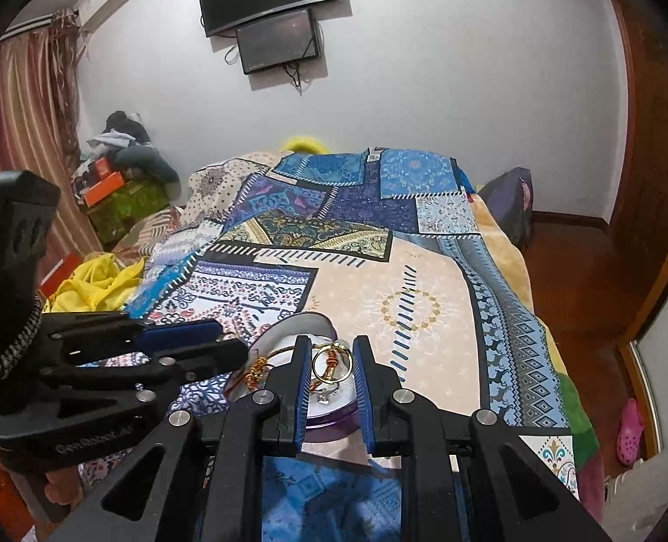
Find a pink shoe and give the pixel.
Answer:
(630, 432)

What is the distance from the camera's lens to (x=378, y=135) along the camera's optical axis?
1271 millimetres

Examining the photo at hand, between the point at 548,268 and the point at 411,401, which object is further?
the point at 548,268

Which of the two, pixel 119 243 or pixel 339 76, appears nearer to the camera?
pixel 119 243

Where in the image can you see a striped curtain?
(23, 133)

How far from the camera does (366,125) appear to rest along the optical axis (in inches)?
49.03

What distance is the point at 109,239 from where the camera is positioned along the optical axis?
1.359 meters

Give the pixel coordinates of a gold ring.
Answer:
[332,363]

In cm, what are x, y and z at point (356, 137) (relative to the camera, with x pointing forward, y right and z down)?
(129.6, 11.8, -69.9)

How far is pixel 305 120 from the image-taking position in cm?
127.0

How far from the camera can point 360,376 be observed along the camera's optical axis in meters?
0.093

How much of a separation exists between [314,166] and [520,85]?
1.226m

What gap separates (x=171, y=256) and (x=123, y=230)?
1198 millimetres

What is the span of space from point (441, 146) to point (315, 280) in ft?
4.258

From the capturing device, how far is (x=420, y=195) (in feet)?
1.950

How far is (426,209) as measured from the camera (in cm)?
56.4

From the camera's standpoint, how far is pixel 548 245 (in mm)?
1196

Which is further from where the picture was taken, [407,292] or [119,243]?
[119,243]

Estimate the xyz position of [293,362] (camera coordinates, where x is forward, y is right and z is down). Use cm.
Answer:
(9.8, -1.5, 3.5)

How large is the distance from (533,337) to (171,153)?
6.441 ft
